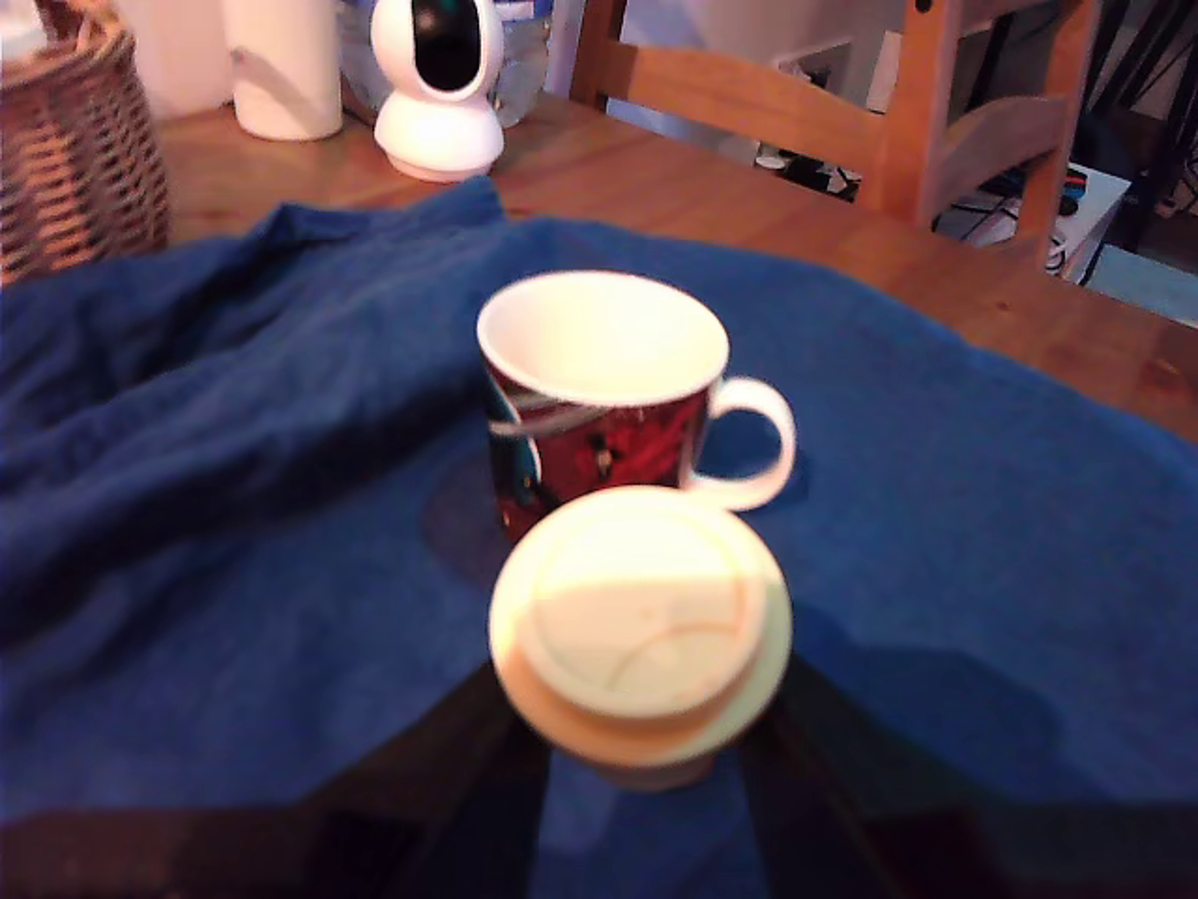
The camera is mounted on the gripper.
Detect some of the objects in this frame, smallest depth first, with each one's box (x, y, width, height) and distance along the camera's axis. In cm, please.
1. blue cloth: [0, 182, 1198, 715], 27.3 cm
2. red mug: [477, 272, 320, 269], 30.9 cm
3. brown wicker basket: [0, 0, 168, 285], 33.1 cm
4. white security camera: [371, 0, 133, 182], 50.2 cm
5. white cylindrical container: [223, 0, 120, 140], 52.9 cm
6. clear plastic bottle: [337, 0, 54, 111], 57.5 cm
7. wooden chair: [571, 0, 528, 268], 61.3 cm
8. clear plastic bottle: [490, 0, 62, 127], 62.7 cm

